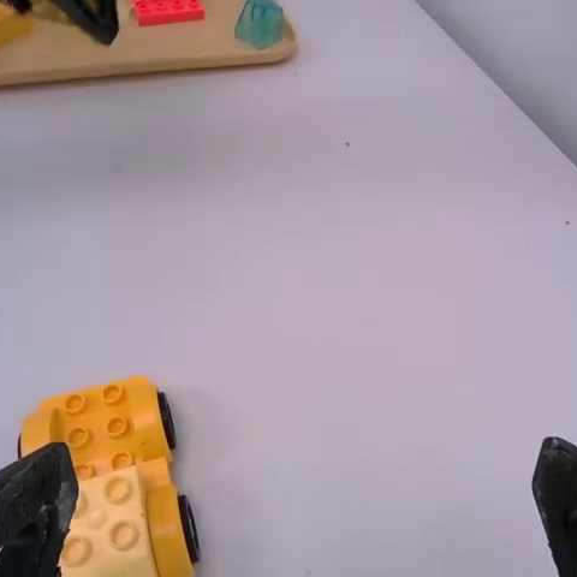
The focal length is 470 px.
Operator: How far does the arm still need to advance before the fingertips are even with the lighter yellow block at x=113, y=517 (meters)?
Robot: 0.045 meters.
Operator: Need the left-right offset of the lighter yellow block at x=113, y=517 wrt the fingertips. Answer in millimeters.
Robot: Left: 69 millimeters.
